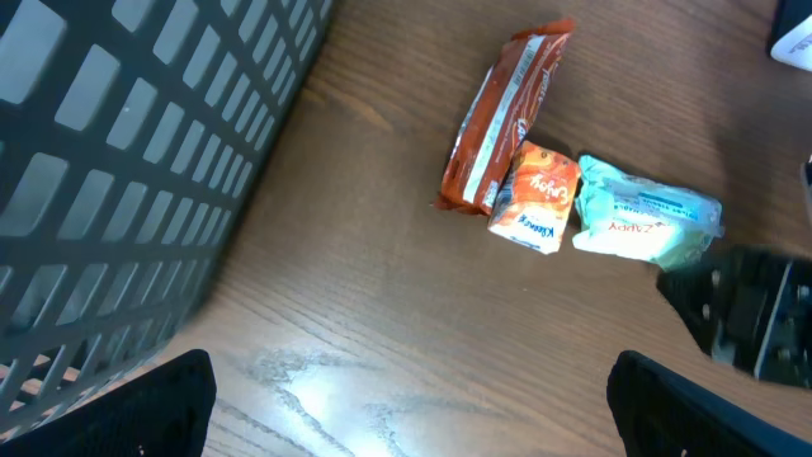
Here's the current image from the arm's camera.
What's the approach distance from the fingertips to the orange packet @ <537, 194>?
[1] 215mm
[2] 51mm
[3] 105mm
1
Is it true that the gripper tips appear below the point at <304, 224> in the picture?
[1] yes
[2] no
1
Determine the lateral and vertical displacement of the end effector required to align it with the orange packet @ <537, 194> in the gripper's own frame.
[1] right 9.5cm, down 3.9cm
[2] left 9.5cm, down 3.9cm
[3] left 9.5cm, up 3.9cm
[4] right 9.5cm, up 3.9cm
1
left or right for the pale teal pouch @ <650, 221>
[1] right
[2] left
1
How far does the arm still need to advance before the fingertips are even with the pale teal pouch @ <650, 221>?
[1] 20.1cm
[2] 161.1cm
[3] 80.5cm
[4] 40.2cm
1
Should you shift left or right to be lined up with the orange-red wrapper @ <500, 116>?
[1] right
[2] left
1
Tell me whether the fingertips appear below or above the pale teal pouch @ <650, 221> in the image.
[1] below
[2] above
1
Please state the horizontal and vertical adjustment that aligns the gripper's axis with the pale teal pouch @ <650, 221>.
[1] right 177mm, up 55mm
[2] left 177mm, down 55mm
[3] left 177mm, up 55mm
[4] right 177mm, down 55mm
4
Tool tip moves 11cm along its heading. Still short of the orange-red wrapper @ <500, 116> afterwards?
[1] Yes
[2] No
1
